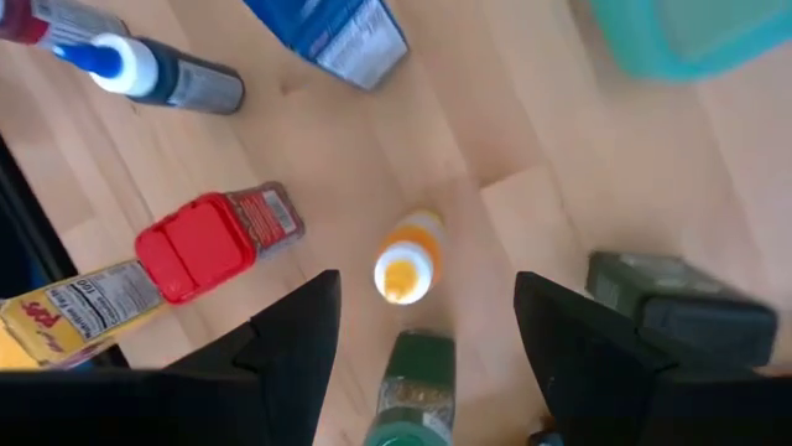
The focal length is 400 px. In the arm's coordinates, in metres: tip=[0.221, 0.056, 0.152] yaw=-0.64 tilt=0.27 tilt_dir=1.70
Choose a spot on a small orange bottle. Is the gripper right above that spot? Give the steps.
Small orange bottle: at (408, 268)
Spot straight below the gripper: (457, 206)
Error right in the picture ≈ -0.018 m
Error up in the picture ≈ -0.015 m
Picture right, in the arm's axes = (cos(yaw), sin(yaw)) = (cos(-0.64), sin(-0.64)) = (0.802, -0.597)
Picture up, in the arm's axes = (-sin(yaw), cos(yaw)) = (0.597, 0.802)
Move = error right × picture right + error up × picture up = -0.018 × (0.802, -0.597) + (-0.015) × (0.597, 0.802) = (-0.023, -0.001) m
Goal = tip + move = (0.221, 0.056) + (-0.023, -0.001) = (0.198, 0.055) m
Length of the move = √((-0.023)² + (-0.001)²) = 0.023 m
Lined up (within 0.02 m)? 0.023 ≥ 0.02, so no
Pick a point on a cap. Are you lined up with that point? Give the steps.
Cap: at (193, 248)
Spot straight below the gripper: (457, 206)
Error right in the picture ≈ -0.139 m
Error up in the picture ≈ -0.015 m
Picture right, in the arm's axes = (cos(yaw), sin(yaw)) = (cos(-0.64), sin(-0.64)) = (0.802, -0.597)
Picture up, in the arm's axes = (-sin(yaw), cos(yaw)) = (0.597, 0.802)
Move = error right × picture right + error up × picture up = -0.139 × (0.802, -0.597) + (-0.015) × (0.597, 0.802) = (-0.120, 0.071) m
Goal = tip + move = (0.221, 0.056) + (-0.120, 0.071) = (0.101, 0.127) m
Length of the move = √((-0.120)² + 0.071²) = 0.139 m
Lined up (within 0.02 m)? 0.139 ≥ 0.02, so no
